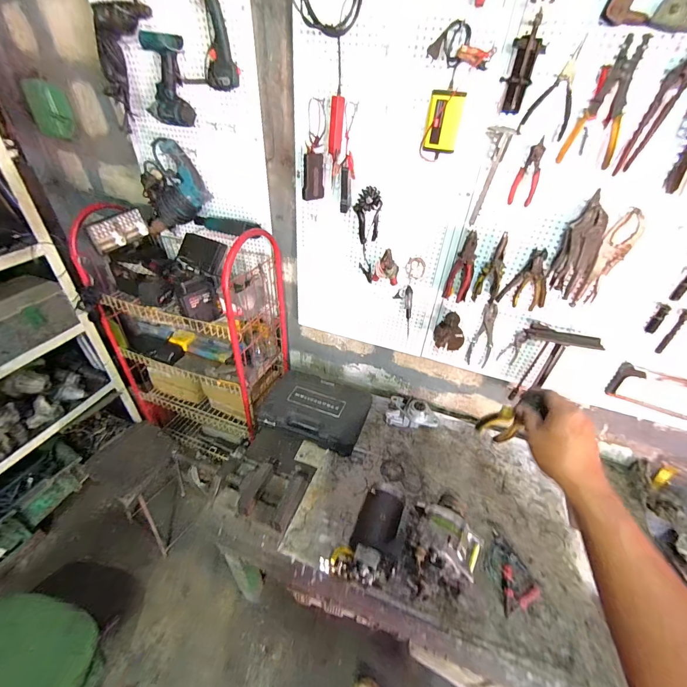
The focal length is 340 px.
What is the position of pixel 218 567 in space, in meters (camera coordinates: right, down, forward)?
(-0.503, 0.905, 1.358)

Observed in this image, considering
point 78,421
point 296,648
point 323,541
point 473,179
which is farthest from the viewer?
point 78,421

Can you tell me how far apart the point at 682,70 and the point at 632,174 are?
17.9cm

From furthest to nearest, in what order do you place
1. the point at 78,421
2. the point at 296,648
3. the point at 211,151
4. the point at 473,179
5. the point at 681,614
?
the point at 78,421, the point at 296,648, the point at 211,151, the point at 473,179, the point at 681,614

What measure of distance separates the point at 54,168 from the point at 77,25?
0.697 metres

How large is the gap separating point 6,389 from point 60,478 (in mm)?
389

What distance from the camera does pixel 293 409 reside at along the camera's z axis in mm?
1258

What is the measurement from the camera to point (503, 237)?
89.6 centimetres

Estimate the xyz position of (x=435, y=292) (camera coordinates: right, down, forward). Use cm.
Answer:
(30.2, -16.6, 110.2)

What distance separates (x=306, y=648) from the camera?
47.28 inches

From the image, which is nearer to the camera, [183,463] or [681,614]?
[681,614]

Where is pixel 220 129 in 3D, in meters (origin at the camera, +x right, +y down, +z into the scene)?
(-0.371, -0.643, 1.012)

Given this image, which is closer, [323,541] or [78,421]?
[323,541]

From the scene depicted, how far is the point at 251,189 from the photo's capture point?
1133mm

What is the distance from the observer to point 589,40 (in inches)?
26.06

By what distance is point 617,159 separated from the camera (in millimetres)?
727

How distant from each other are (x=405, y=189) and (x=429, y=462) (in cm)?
89.4

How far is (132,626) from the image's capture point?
121.0 cm

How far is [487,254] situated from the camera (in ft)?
3.164

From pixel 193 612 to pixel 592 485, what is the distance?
1470 millimetres

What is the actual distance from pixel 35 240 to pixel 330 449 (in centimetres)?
122.3

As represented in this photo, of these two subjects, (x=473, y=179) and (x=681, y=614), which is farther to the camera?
(x=473, y=179)

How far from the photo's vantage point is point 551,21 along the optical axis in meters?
0.660
